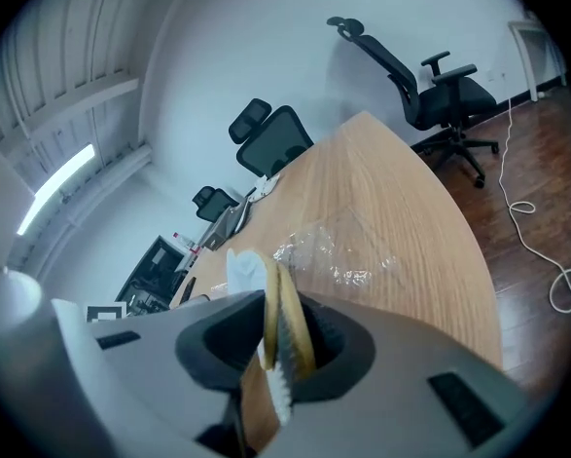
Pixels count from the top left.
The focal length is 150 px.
### Checking: how far is pixel (367, 221) from pixel (161, 306)? Use cm. Format: JSON
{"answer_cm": 323.2}

### Which is further off, pixel (161, 306) or pixel (296, 306)? Format: JSON
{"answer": "pixel (161, 306)"}

### Give me the direct distance from pixel (296, 306) to pixel (337, 285). Use cm. Format: JSON
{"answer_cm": 7.8}

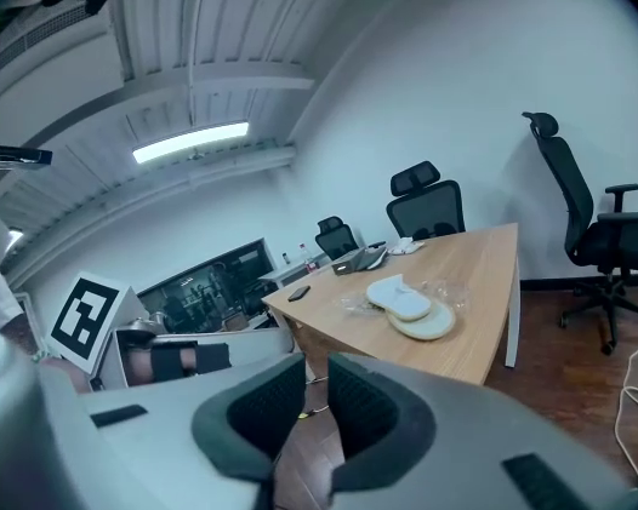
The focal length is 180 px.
### Checking: how far is pixel (147, 264) from pixel (197, 124)? Use cm. Format: JSON
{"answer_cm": 223.0}

### Which is further off, pixel (197, 124) or pixel (174, 263)? Format: JSON
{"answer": "pixel (174, 263)"}

### Give me the direct distance from pixel (396, 155) to pixel (174, 263). Use cm. Format: JSON
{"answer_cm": 335.8}

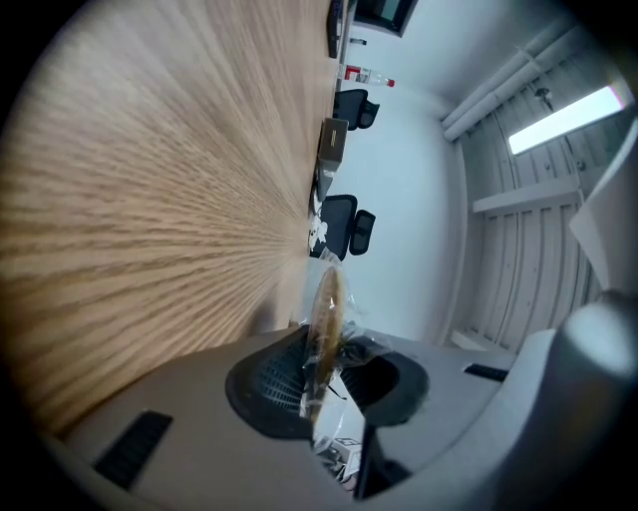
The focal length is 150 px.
### Checking: how far is pixel (270, 310) from pixel (397, 226)? Use cm. Format: JSON
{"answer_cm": 172.4}

### Give me the direct distance from pixel (450, 179) to pixel (404, 272). Use cm. Format: JSON
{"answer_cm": 147.5}

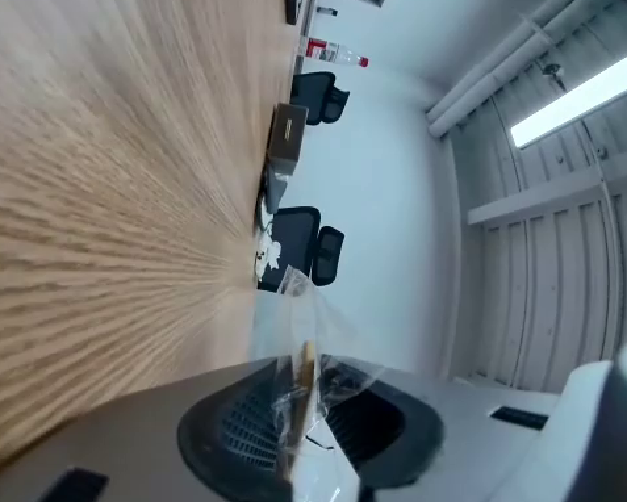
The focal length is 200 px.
### Checking: how far is pixel (225, 235) from pixel (366, 212)? Use cm. Format: JSON
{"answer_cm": 170.2}

### Give me the direct distance from pixel (300, 176) to pixel (454, 306). Use cm. Format: JSON
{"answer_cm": 194.9}

